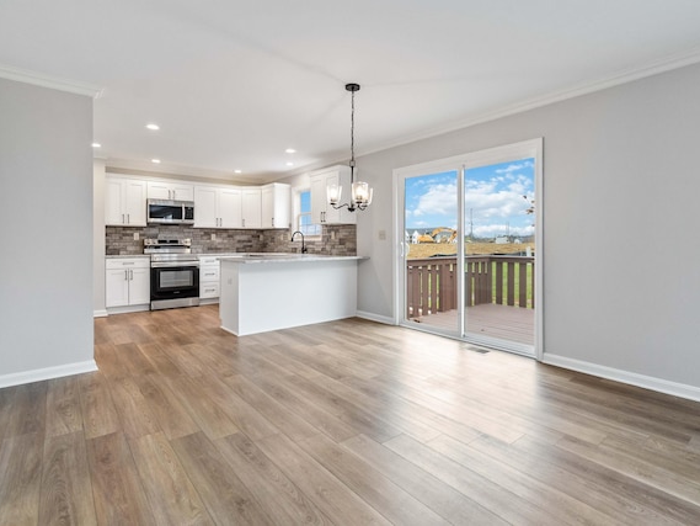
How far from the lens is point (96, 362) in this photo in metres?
3.70

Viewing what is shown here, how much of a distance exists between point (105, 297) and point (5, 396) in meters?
3.51

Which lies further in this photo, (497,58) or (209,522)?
(497,58)

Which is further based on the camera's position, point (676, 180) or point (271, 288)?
point (271, 288)

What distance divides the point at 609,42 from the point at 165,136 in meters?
4.74

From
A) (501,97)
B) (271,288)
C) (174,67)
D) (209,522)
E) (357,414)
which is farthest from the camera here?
(271,288)

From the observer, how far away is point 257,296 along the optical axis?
4.92 meters

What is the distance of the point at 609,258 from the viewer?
3255 millimetres

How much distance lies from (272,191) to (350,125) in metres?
3.35

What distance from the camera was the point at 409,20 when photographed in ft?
7.91

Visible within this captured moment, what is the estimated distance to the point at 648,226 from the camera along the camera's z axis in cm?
303

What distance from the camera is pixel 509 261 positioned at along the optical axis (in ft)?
13.5

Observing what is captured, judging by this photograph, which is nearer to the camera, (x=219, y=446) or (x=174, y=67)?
(x=219, y=446)

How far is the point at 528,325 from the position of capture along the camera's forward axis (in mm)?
4044

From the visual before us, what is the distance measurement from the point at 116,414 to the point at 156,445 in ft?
2.02

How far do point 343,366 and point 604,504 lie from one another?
7.31 feet

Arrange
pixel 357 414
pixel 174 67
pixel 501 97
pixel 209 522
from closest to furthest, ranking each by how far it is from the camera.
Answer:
pixel 209 522 → pixel 357 414 → pixel 174 67 → pixel 501 97

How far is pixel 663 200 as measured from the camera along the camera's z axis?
2.96 meters

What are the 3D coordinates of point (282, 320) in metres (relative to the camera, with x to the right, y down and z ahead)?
(-0.90, 0.77, 5.14)

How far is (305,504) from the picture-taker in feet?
5.58

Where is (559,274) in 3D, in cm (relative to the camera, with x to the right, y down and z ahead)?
(194, 10, 360)

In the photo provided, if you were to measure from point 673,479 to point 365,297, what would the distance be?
4.21 metres

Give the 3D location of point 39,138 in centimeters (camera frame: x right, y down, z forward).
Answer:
(-255, -102, 319)
